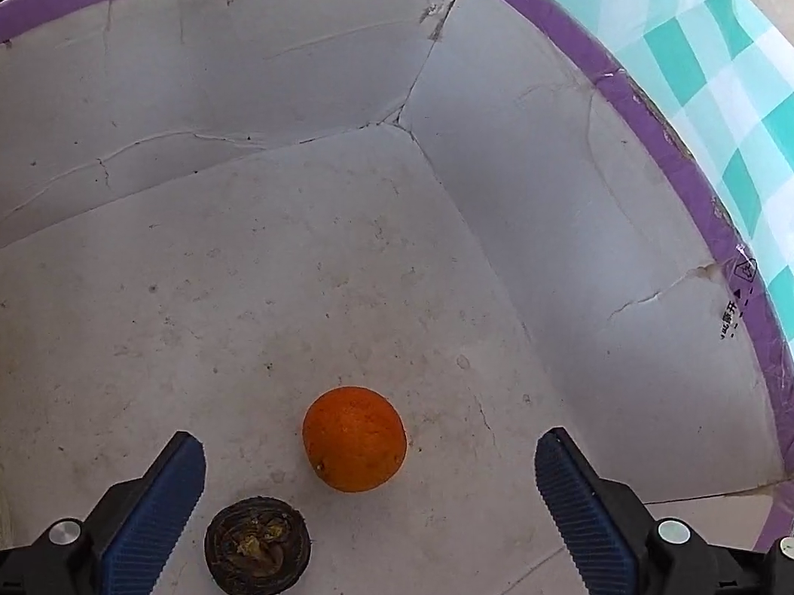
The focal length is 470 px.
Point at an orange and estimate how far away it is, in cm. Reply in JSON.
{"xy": [355, 438], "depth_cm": 15.4}
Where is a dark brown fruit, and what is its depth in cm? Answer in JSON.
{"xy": [257, 546], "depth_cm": 13.9}
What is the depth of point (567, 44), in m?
0.147
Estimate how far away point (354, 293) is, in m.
0.208
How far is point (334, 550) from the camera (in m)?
0.167
